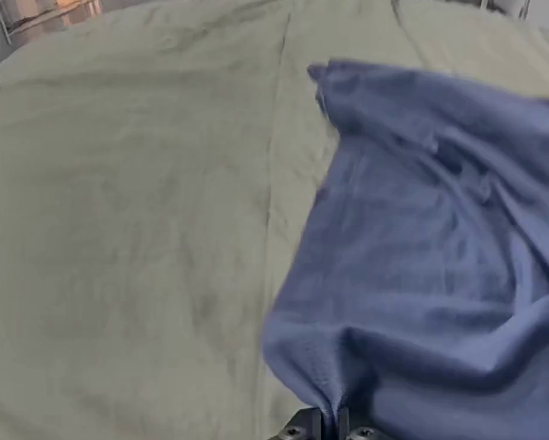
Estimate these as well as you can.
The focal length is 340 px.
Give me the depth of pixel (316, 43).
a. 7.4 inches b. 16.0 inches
b. 16.0 inches
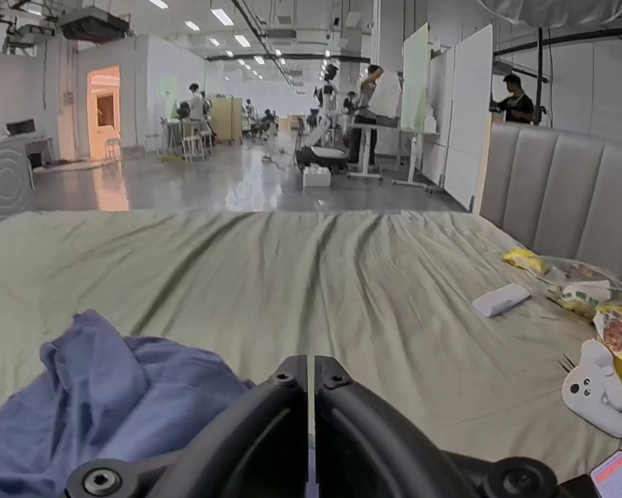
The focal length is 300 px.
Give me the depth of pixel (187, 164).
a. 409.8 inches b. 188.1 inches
b. 188.1 inches
